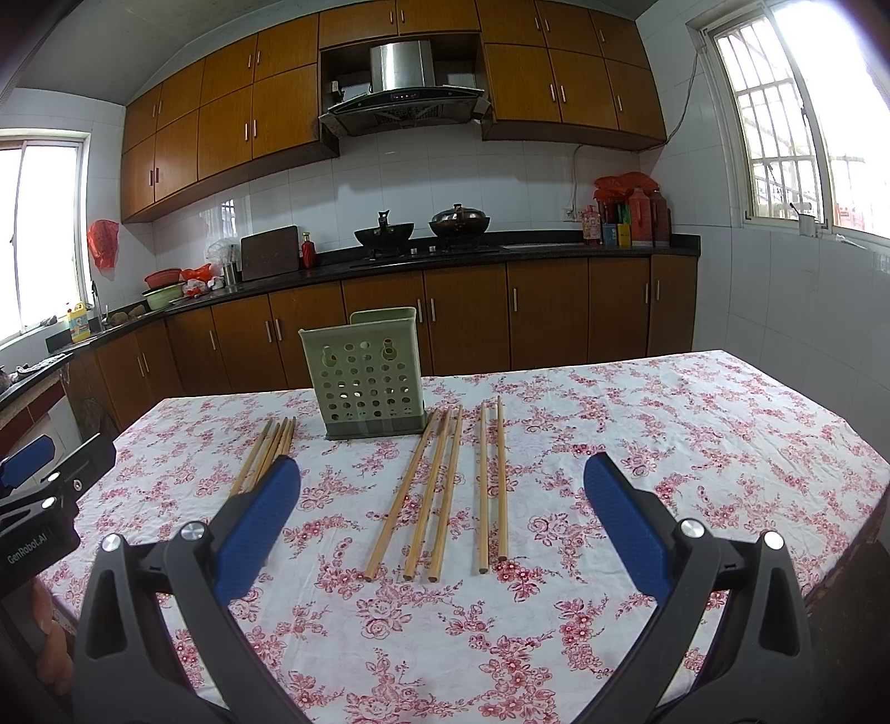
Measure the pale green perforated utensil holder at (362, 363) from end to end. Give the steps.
True size ≈ 14.9 cm
Edge pixels: (356, 312), (369, 436)
Size in pixels = √((369 − 356)² + (436 − 312)²) = 125 px
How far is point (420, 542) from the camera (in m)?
0.239
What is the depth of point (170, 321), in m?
1.421
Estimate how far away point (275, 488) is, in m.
0.091
